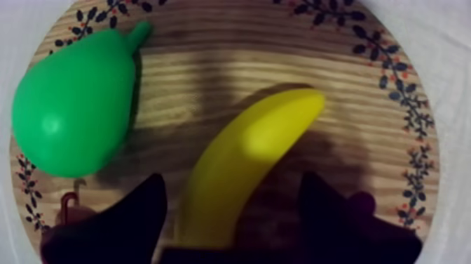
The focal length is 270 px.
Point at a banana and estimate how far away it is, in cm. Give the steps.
Position in the image: (252, 154)
Edges: (211, 143), (262, 178)
Span in pixels = sqrt((262 - 211)**2 + (178 - 143)**2) = 62 px
Physical span ~ 2.8 cm
Depth = focal length * physical span / span in pixels = 270 * 2.8 / 62 = 12.2 cm
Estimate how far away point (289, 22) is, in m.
0.133
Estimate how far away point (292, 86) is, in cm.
14.2
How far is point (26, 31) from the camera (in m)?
0.144
